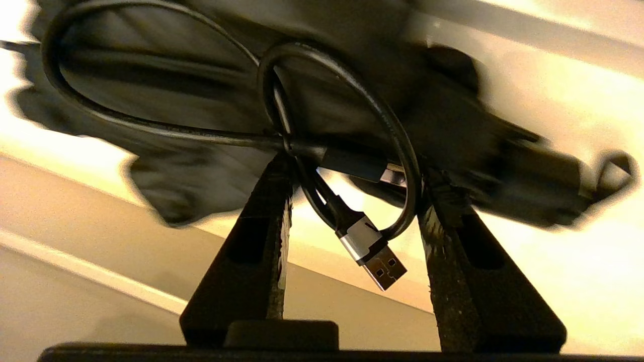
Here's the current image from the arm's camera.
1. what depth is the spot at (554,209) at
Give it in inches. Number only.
6.3
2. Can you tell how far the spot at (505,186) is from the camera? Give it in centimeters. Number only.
15.8
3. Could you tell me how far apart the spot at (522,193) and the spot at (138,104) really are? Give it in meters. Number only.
0.205
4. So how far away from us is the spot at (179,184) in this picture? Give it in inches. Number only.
8.2
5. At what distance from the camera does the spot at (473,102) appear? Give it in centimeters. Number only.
14.9
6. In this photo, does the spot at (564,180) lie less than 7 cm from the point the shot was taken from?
no
